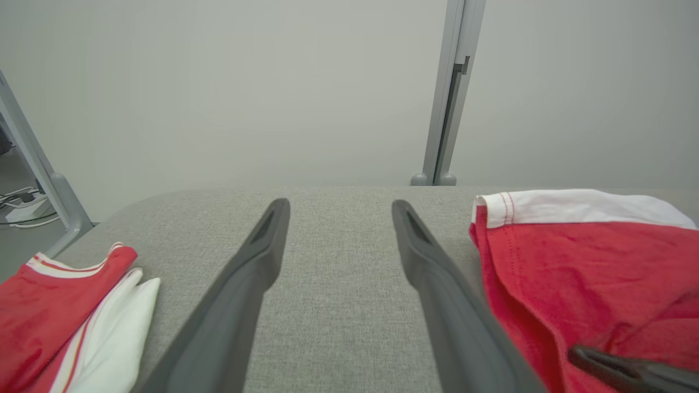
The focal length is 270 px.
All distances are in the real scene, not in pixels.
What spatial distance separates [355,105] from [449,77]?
0.647ft

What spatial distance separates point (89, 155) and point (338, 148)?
2.041 ft

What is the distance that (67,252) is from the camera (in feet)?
0.922

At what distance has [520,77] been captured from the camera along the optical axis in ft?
1.733

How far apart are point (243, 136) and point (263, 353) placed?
0.527 m

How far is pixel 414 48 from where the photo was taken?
1.665 feet

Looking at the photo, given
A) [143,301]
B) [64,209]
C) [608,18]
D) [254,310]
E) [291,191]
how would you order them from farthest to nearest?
1. [64,209]
2. [608,18]
3. [291,191]
4. [143,301]
5. [254,310]

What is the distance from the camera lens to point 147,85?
1.805 ft

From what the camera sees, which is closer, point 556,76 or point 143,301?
point 143,301

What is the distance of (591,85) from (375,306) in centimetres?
65.3

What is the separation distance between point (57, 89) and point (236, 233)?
65.7 centimetres

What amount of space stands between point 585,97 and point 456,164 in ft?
0.947

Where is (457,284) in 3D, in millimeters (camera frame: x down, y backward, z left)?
(24, -69, -28)

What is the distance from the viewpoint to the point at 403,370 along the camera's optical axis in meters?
0.157

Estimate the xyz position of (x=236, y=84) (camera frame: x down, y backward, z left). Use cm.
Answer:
(-21.9, -54.8, 23.4)

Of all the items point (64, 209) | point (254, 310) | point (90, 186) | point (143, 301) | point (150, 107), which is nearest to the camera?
point (254, 310)

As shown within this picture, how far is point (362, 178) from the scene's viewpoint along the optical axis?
0.656m

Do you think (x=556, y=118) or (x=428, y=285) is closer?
(x=428, y=285)

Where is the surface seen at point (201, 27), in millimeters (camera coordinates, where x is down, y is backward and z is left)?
(-309, -495, 282)

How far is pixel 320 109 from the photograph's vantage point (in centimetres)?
57.1

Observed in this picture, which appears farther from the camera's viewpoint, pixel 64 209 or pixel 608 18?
pixel 64 209

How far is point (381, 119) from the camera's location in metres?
0.579

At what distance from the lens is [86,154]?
2.083ft
